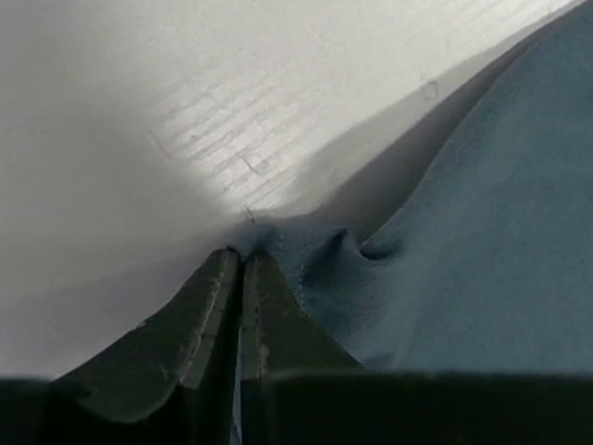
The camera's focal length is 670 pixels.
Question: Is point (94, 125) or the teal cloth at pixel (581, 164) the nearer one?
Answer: Point (94, 125).

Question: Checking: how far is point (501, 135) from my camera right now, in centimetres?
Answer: 15.9 centimetres.

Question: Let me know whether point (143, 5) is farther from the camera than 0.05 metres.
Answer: Yes.

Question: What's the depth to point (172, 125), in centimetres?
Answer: 13.1 centimetres.

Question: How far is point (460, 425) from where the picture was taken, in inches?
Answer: 1.3 inches.

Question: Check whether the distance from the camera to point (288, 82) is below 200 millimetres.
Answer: Yes.

